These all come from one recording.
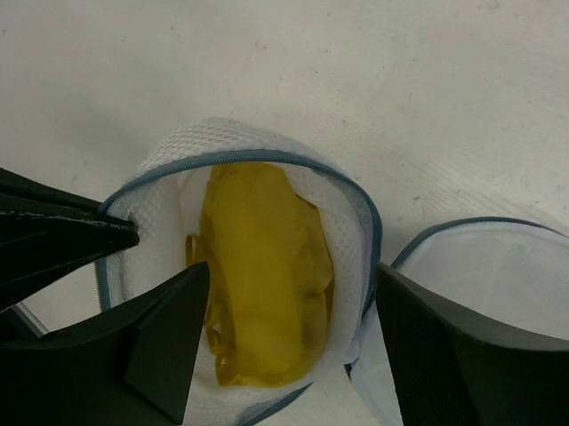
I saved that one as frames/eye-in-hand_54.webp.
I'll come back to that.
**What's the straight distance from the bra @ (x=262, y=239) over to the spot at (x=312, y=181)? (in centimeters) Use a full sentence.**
The real-world distance between the bra @ (x=262, y=239) and the spot at (x=312, y=181) is approximately 4.1 cm.

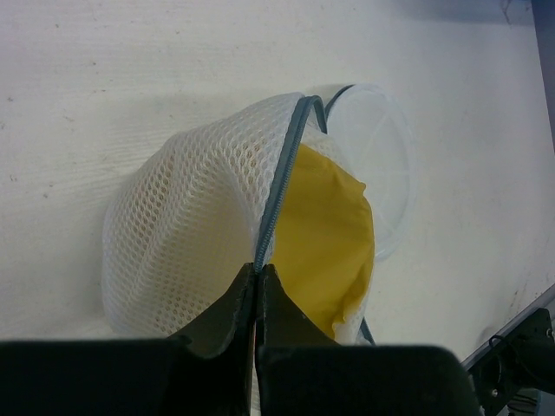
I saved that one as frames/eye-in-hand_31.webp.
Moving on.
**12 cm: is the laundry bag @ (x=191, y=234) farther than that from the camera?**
yes

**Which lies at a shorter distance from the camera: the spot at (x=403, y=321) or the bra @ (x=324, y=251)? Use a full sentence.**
Of the bra @ (x=324, y=251) and the spot at (x=403, y=321), the one nearer the lens is the bra @ (x=324, y=251).

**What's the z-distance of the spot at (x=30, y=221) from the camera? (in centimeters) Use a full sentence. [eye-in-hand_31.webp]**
The spot at (x=30, y=221) appears at a camera distance of 19.7 cm.

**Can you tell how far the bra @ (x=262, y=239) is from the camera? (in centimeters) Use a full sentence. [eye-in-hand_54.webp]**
The estimated depth of the bra @ (x=262, y=239) from the camera is 18.0 cm.

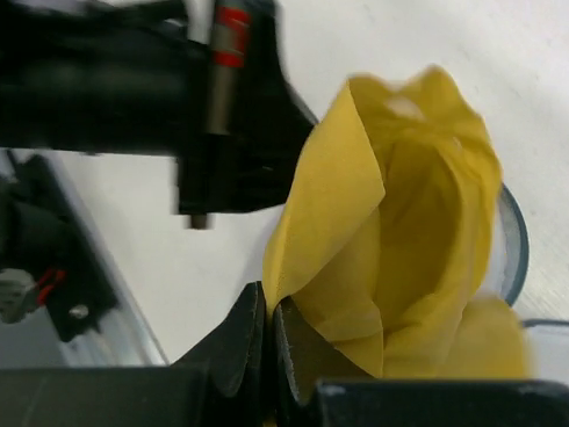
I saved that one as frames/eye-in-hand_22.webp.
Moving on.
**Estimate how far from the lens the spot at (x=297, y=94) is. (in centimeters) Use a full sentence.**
In this image, the depth of the spot at (x=297, y=94) is roughly 39.9 cm.

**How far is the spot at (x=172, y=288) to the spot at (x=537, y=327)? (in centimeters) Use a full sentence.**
The actual distance between the spot at (x=172, y=288) and the spot at (x=537, y=327) is close to 28.3 cm.

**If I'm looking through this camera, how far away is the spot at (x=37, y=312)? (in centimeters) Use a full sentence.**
The distance between the lens and the spot at (x=37, y=312) is 44.8 cm.

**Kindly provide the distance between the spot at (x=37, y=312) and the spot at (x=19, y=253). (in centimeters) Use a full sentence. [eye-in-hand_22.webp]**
The spot at (x=37, y=312) and the spot at (x=19, y=253) are 10.0 cm apart.

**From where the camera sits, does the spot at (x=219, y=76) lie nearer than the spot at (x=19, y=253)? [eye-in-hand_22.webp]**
yes

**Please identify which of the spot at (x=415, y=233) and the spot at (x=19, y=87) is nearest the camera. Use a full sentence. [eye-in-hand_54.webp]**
Of the spot at (x=19, y=87) and the spot at (x=415, y=233), the one nearer the lens is the spot at (x=415, y=233).

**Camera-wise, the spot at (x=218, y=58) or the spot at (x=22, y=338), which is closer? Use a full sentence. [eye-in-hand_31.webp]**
Comparing the spot at (x=218, y=58) with the spot at (x=22, y=338), the nearer to the camera is the spot at (x=22, y=338).

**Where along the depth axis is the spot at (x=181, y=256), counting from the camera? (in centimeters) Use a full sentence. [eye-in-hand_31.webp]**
The estimated depth of the spot at (x=181, y=256) from the camera is 16.4 cm.

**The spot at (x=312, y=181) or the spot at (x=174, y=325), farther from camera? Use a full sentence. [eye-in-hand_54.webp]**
Between the spot at (x=312, y=181) and the spot at (x=174, y=325), the object deeper in the scene is the spot at (x=312, y=181).

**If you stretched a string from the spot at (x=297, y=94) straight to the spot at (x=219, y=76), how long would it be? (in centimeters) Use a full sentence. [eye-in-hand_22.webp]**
Between the spot at (x=297, y=94) and the spot at (x=219, y=76), the distance is 24.3 cm.

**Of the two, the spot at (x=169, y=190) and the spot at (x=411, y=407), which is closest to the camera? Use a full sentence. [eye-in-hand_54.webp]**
Comparing the spot at (x=169, y=190) and the spot at (x=411, y=407), the smaller distance from the camera belongs to the spot at (x=411, y=407).

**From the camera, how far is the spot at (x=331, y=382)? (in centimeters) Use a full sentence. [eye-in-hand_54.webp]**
The picture puts the spot at (x=331, y=382) at a depth of 26.1 cm.

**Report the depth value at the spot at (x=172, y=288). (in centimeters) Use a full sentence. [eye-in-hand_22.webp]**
Relative to the camera, the spot at (x=172, y=288) sits at a depth of 40.0 cm.

